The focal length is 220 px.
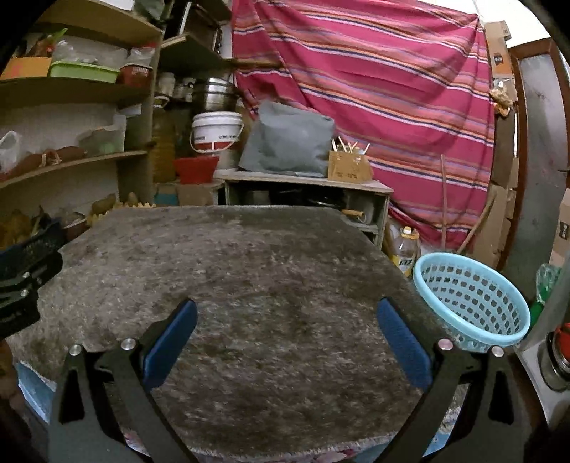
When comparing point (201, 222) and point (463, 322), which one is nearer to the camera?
point (463, 322)

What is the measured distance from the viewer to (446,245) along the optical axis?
1.290 metres

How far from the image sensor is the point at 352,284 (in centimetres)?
28.6

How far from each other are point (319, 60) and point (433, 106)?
2.578 ft

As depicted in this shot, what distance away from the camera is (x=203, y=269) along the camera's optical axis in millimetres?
314

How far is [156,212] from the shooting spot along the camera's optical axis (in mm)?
550

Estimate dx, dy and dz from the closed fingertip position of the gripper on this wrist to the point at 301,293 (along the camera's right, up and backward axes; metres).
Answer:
(0.019, -0.039, -0.142)

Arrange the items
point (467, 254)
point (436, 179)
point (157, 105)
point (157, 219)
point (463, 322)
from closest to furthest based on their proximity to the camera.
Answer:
point (463, 322)
point (157, 219)
point (157, 105)
point (436, 179)
point (467, 254)

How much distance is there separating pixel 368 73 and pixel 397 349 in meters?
1.435

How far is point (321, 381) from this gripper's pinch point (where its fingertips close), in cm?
9.1

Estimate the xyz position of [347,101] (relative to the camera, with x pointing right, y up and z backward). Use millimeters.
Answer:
(360, 775, -1081)

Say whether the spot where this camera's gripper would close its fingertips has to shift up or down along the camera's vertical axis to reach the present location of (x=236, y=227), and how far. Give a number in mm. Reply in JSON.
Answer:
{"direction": "up", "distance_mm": 52}

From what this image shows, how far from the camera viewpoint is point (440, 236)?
50.23 inches

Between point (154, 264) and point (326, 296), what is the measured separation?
0.277m

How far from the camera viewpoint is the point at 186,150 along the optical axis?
3.764ft

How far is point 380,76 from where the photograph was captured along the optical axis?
97.8 centimetres

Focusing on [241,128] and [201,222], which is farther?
[241,128]

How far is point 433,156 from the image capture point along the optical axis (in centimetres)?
112.9

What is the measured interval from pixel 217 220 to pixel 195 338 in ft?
1.241

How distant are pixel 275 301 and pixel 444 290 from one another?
0.380 m

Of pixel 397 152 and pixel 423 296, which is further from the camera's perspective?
pixel 397 152

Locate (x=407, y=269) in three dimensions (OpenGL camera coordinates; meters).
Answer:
(0.702, -0.206, -1.118)

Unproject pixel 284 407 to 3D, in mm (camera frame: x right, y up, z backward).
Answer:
(-1, -132, -129)

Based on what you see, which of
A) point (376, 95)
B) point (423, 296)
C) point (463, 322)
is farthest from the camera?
point (376, 95)

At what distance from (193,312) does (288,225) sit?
0.409 metres

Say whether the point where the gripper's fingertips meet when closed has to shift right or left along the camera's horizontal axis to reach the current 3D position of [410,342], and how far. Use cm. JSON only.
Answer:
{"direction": "right", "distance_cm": 4.9}

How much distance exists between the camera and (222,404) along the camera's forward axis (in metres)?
0.126
